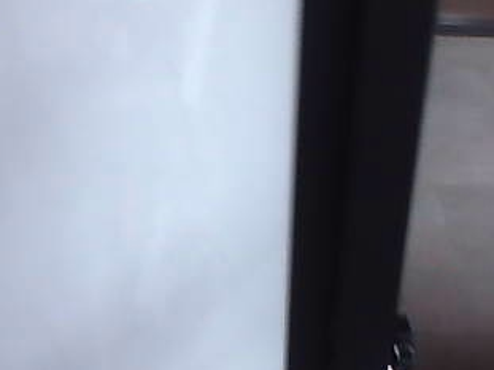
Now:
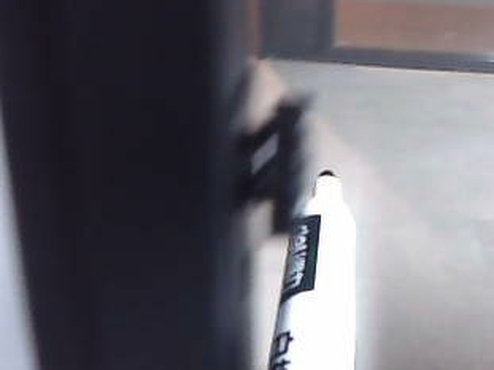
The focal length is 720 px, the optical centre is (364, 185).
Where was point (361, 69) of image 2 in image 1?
hidden
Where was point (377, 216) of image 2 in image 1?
hidden
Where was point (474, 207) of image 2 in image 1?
[435, 172]
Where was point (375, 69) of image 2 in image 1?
hidden
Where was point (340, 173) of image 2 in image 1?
hidden
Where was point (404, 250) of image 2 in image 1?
hidden
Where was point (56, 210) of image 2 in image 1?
out of view
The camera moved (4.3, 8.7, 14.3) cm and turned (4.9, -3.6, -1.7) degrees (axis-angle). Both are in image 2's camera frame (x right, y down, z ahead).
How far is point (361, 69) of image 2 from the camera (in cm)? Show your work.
Match in image 1: hidden, so can't triangulate
Depth ≈ 266.2 cm
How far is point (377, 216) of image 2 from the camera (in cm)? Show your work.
Match in image 1: hidden, so can't triangulate
Depth ≈ 173.4 cm
